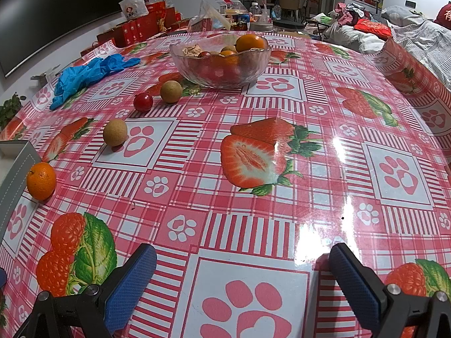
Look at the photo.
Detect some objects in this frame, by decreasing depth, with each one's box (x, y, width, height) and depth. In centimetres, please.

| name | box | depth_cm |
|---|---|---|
| red gift box | [171, 19, 19, 12] | 193.0 |
| white plastic bag | [187, 0, 44, 32] | 52.2 |
| clear glass bowl | [170, 33, 101, 55] | 19.7 |
| red cherry | [133, 92, 20, 20] | 18.8 |

